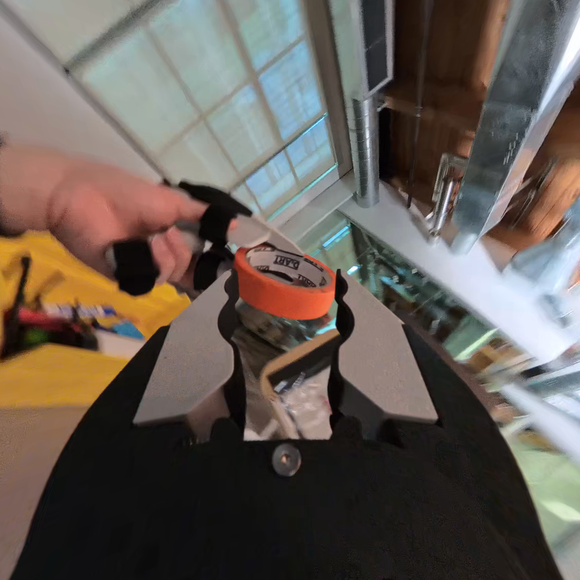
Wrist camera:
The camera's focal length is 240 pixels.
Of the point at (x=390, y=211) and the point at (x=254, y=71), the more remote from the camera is the point at (x=390, y=211).
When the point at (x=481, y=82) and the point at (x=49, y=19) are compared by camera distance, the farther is the point at (x=481, y=82).
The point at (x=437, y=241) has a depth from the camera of 9.3 ft.
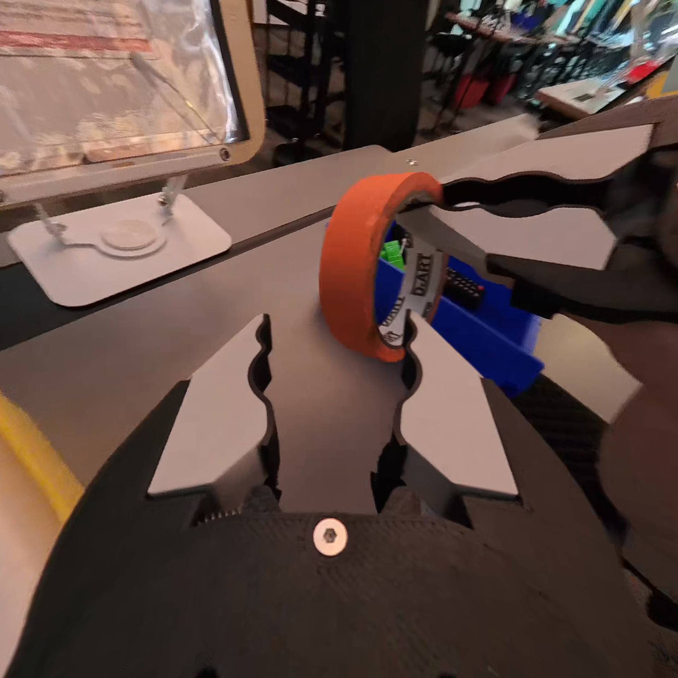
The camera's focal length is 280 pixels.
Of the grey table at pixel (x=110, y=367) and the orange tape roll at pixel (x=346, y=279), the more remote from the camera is the grey table.
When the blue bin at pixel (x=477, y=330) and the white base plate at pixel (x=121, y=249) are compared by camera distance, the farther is the white base plate.
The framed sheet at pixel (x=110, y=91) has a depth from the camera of 0.8 ft.
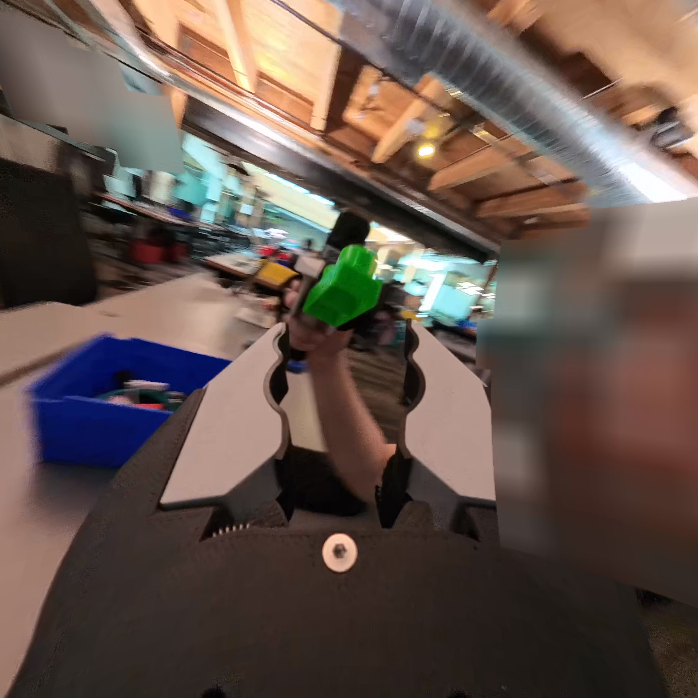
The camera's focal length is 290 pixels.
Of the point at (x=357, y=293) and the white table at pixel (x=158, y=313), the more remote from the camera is the white table at pixel (x=158, y=313).
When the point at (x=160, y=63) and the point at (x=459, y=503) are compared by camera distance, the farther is the point at (x=160, y=63).
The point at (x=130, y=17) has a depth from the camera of 12.8 ft.
